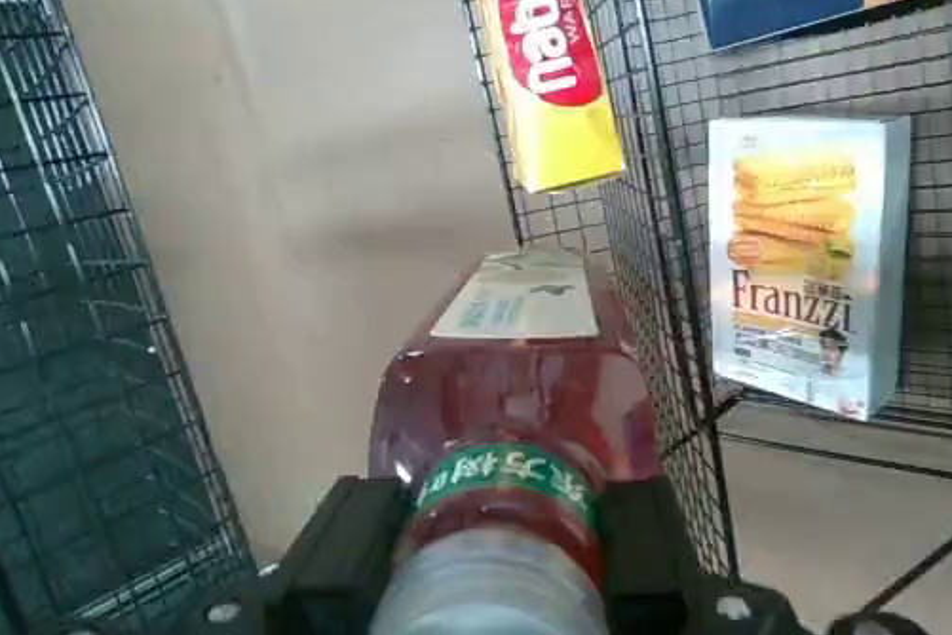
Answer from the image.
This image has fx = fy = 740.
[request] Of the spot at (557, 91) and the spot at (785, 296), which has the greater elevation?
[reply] Of the spot at (557, 91) and the spot at (785, 296), the spot at (557, 91) is higher.
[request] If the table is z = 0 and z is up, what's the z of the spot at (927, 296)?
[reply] The spot at (927, 296) is 0.0 centimeters above the table.
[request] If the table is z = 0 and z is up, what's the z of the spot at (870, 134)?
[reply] Measured up from the table, the spot at (870, 134) is at 4.8 centimeters.
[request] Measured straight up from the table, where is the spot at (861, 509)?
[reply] Relative to the table, the height of the spot at (861, 509) is 0.0 centimeters.
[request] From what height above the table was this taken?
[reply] The lens's height over the table is 40.2 centimeters.
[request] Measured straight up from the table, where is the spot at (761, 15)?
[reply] Relative to the table, the height of the spot at (761, 15) is 5.8 centimeters.
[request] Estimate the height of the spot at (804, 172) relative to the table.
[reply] Relative to the table, the height of the spot at (804, 172) is 5.0 centimeters.
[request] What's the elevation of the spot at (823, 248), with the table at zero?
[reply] Relative to the table, the height of the spot at (823, 248) is 5.1 centimeters.
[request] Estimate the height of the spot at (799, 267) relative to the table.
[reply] Measured up from the table, the spot at (799, 267) is at 5.1 centimeters.
